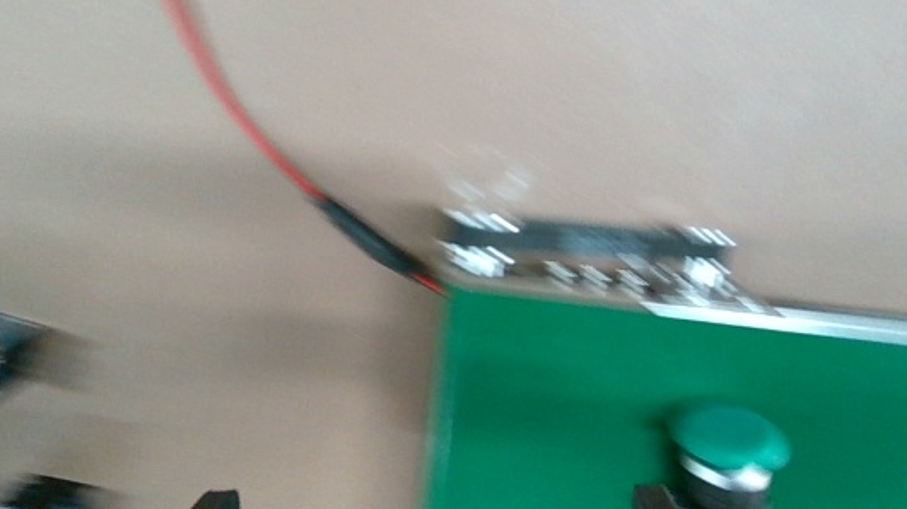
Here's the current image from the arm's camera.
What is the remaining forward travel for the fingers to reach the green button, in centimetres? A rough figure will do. 10 cm
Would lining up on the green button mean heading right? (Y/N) Y
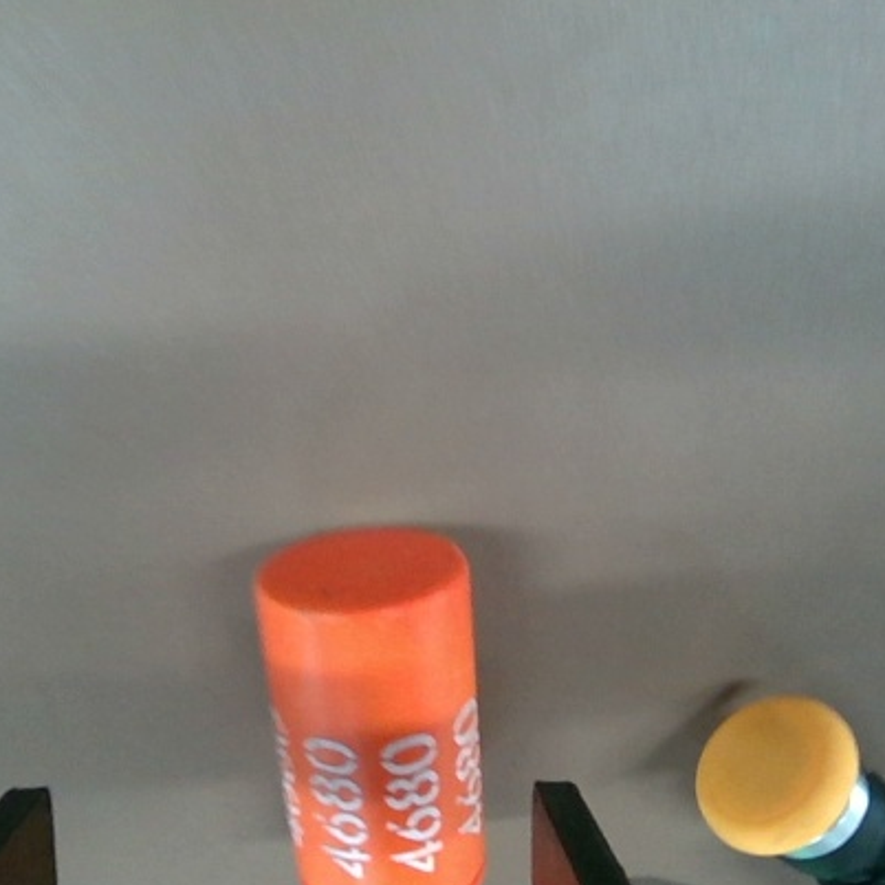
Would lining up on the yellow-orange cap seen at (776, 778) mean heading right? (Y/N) Y
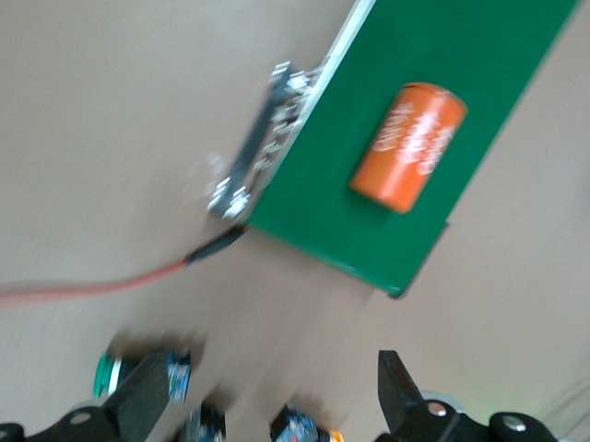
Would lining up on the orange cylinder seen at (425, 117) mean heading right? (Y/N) Y
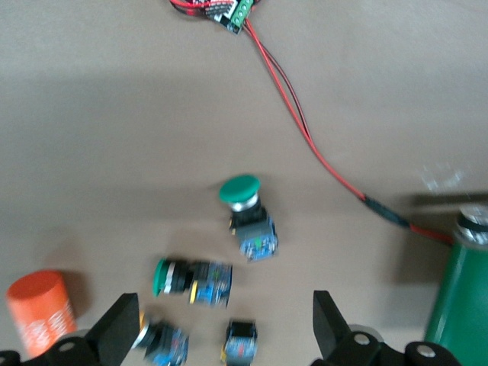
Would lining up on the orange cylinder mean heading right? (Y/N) N
